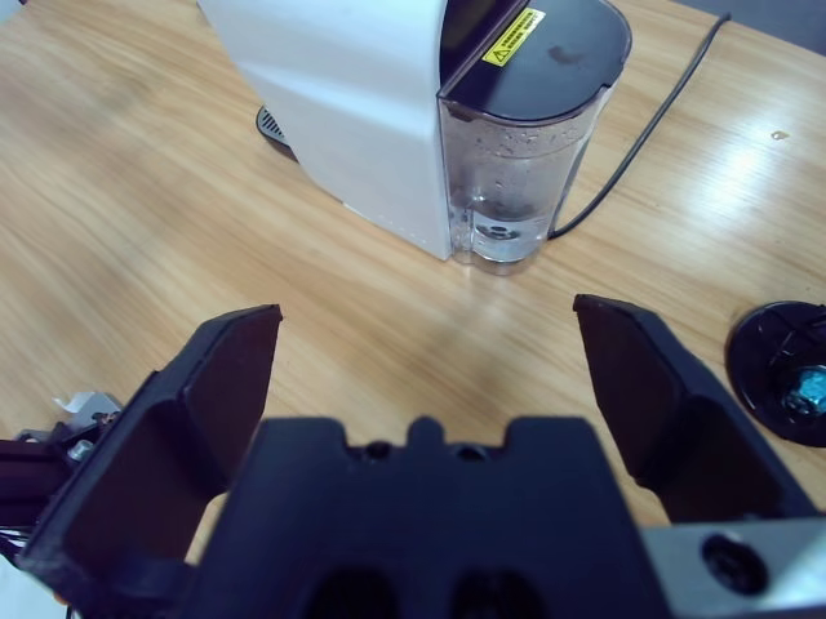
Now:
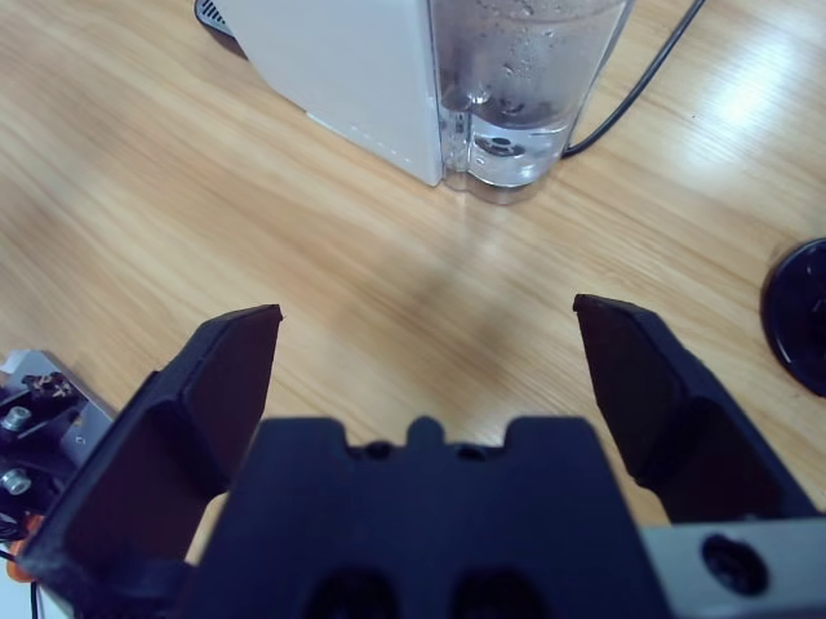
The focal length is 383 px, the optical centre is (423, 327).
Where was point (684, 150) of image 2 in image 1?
[651, 232]
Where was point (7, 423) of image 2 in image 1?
[73, 453]
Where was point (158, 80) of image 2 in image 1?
[221, 174]
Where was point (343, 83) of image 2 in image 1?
[375, 185]
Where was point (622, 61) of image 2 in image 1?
[597, 162]
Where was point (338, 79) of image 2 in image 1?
[371, 182]
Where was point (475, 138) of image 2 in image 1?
[477, 226]
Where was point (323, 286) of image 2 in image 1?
[350, 341]
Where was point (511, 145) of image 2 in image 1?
[508, 231]
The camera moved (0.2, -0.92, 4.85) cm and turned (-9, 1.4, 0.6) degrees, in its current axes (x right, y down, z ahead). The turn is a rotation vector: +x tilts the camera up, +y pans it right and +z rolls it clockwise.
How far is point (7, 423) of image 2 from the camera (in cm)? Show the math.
In image 1: (73, 453)
Lens distortion: too large to triangulate
Depth: about 24.2 cm
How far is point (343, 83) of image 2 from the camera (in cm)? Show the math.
In image 1: (375, 185)
Lens distortion: small
Without the rotation = (375, 185) rotated by (9, -1.4, -0.6) degrees = (360, 112)
Shift in y = 112 - 83 = 29 px
Pixels from centre = 112 - 327 = -215 px
Depth = (focal length * move down - pixels from centre * move ahead) / shift = (383 * (-0.92) - (-215) * 4.85) / 29 = (-352.36 - (-1042.75)) / 29 = 690.39 / 29 = 23.8 cm
